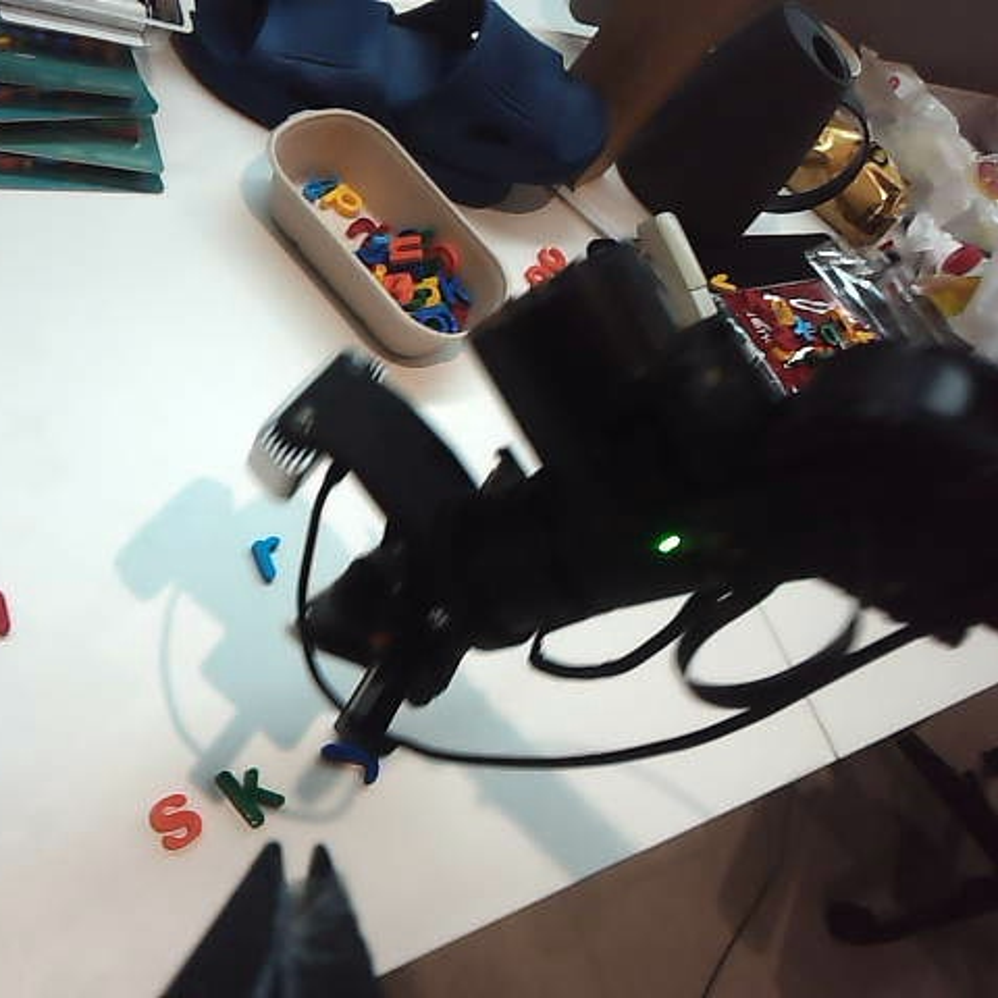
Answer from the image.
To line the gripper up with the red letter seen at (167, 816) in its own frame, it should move 9.4 centimetres to the left and 26.0 centimetres down.
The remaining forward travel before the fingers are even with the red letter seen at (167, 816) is 24.7 centimetres.
